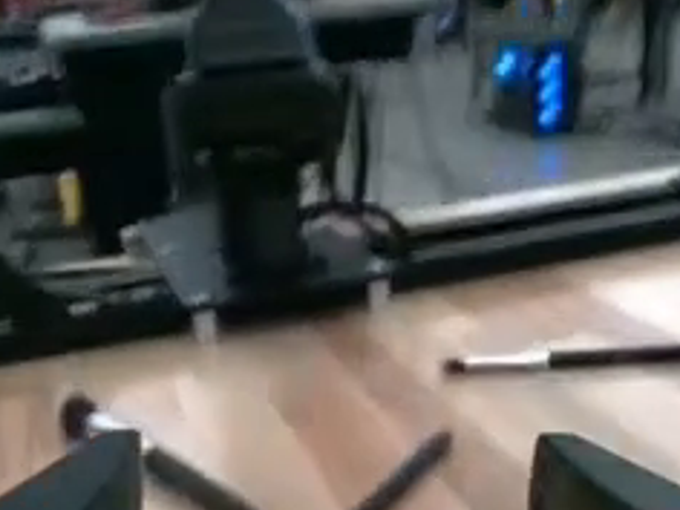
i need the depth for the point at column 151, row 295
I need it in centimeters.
54.0
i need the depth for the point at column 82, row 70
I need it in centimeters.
100.6
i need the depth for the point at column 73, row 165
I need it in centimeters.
102.2
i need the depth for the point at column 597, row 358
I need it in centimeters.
47.3
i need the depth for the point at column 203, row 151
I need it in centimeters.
53.3
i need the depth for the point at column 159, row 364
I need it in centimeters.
50.3
